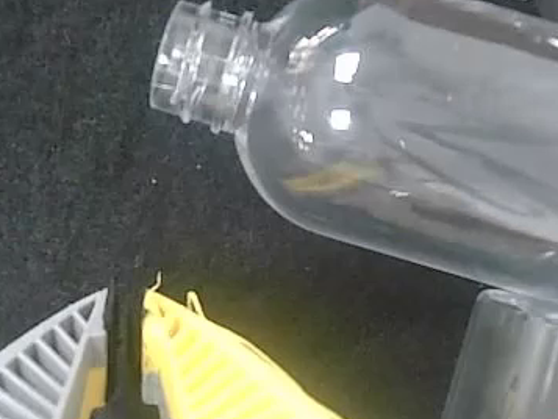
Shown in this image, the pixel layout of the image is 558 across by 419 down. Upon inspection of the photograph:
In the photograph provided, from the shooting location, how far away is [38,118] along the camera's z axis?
0.456ft

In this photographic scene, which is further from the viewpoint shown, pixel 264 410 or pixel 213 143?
pixel 213 143

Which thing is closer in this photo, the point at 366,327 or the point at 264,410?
the point at 264,410

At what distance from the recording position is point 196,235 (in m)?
0.140

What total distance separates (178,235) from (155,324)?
26 mm

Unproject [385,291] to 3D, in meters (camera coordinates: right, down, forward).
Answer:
(0.021, 0.016, 0.142)

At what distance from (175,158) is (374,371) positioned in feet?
0.187

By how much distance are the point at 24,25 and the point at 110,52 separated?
0.019 meters

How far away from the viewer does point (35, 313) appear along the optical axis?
136 mm

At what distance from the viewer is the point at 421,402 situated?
14.2 centimetres

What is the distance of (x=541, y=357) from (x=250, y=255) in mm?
56

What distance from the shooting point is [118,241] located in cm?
13.9

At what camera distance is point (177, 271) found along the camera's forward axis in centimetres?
13.9

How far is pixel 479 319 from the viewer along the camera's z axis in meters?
0.143

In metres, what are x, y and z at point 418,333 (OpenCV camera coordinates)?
(0.027, 0.024, 0.142)

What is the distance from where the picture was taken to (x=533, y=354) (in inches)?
5.45

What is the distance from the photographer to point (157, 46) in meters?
0.143

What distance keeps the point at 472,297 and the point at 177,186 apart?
0.061 meters

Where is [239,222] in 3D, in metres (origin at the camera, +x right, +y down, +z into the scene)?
(-0.008, 0.003, 0.141)

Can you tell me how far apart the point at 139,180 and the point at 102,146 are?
0.41 inches
